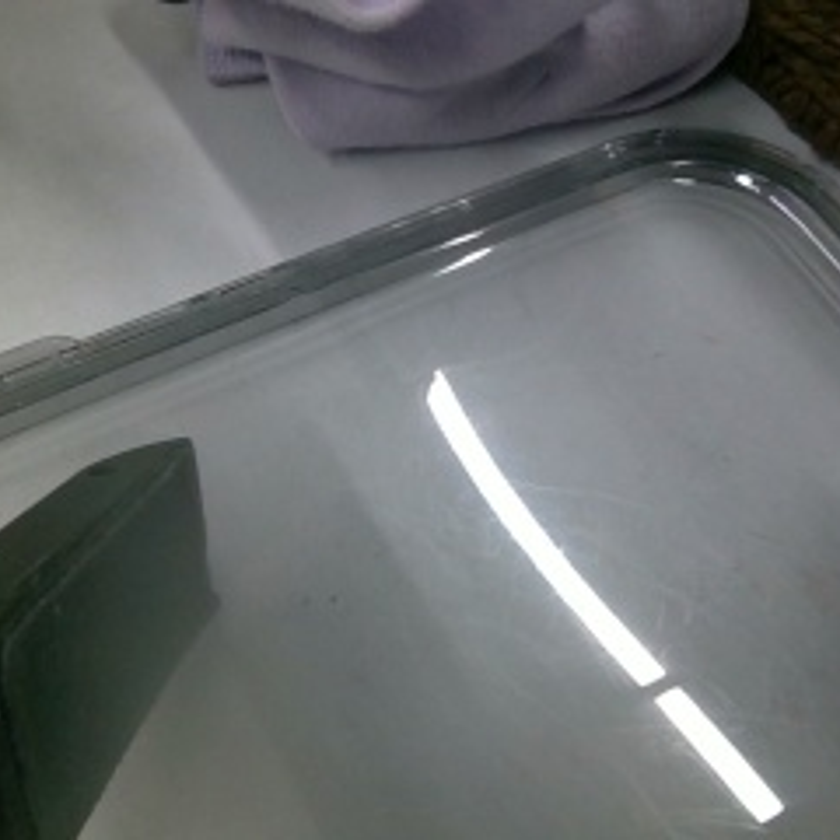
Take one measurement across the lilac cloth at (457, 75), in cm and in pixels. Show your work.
Actual size ≈ 9.5 cm
Opposite edges: (211, 75), (701, 75)
Apparent size = 701 − 211 = 490 px
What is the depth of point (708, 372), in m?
0.119
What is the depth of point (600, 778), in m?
0.091
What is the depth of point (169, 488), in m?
0.073
